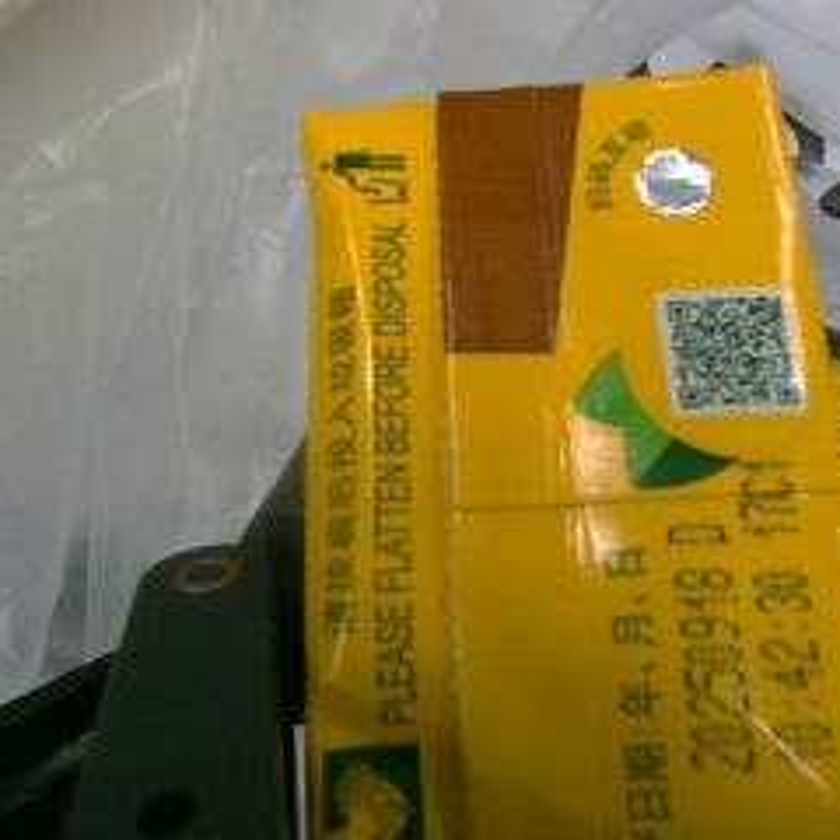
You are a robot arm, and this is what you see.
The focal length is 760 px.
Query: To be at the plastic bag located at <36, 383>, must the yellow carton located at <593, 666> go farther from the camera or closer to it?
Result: farther
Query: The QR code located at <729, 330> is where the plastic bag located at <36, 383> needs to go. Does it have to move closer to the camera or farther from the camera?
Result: closer
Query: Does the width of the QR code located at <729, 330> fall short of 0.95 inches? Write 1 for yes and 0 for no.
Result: 1
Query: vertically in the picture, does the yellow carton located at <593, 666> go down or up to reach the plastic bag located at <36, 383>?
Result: up
